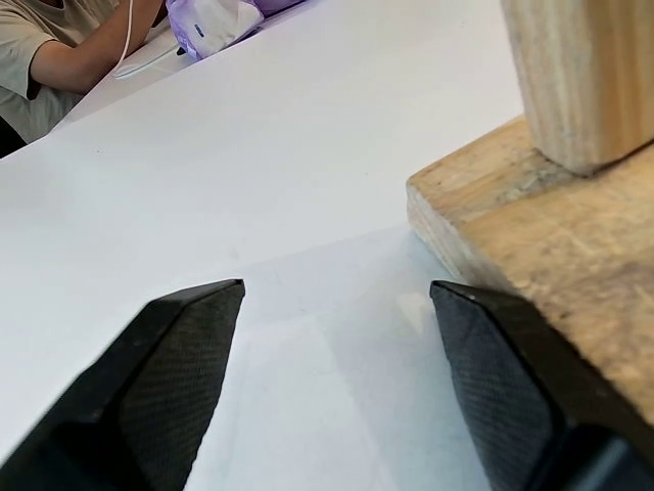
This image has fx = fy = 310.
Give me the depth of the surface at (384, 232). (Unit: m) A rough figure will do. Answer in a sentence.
In this image, the depth of the surface at (384, 232) is roughly 0.12 meters.

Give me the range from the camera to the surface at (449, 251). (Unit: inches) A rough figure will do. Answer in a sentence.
From the lens, the surface at (449, 251) is about 4 inches away.

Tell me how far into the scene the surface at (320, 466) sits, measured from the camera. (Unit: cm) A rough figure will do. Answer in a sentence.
From the lens, the surface at (320, 466) is about 8 centimeters away.

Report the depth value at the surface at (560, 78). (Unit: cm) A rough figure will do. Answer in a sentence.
The depth of the surface at (560, 78) is 7 centimeters.

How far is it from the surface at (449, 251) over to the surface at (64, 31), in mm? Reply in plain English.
Straight-line distance, the surface at (449, 251) to the surface at (64, 31): 1071 millimeters.

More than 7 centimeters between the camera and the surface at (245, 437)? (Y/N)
Y

